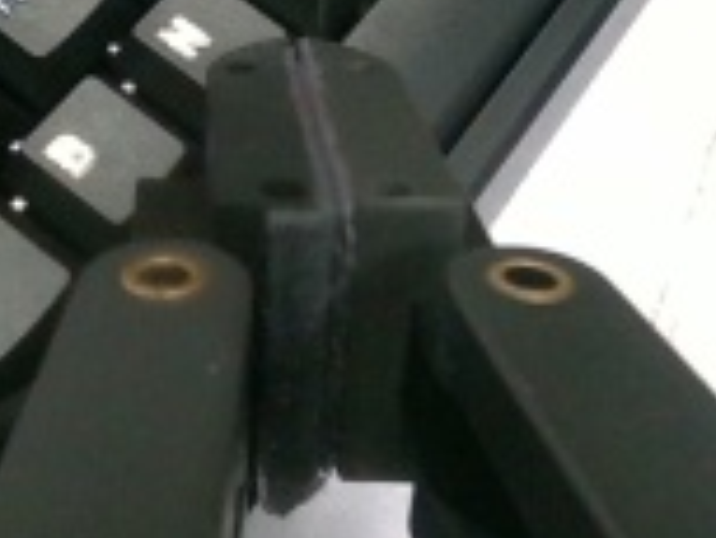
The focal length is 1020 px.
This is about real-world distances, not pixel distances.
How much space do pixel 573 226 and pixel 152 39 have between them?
0.201ft

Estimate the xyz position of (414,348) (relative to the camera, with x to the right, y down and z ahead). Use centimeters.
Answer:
(0.4, 0.6, 8.0)

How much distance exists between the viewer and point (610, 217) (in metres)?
0.141

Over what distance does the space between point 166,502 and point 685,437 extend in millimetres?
30

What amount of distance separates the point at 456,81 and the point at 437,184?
42 millimetres

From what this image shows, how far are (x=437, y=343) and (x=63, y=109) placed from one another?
0.053 m

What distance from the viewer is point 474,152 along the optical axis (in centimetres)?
12.3

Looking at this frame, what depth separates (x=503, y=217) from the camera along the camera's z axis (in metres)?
0.137

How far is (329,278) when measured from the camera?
7.9cm

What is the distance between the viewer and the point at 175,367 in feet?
0.207

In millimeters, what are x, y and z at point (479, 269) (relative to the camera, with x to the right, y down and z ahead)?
(9, 0, 77)

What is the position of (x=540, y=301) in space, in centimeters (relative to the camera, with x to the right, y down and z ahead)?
(1.2, 0.2, 7.4)

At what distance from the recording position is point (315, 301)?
80 mm

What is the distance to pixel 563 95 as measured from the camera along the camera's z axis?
0.472ft

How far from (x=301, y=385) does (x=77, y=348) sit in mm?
24

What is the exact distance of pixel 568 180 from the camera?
0.141 m

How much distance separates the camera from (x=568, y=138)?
143 millimetres

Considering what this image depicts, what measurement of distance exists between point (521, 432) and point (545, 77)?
7.5cm
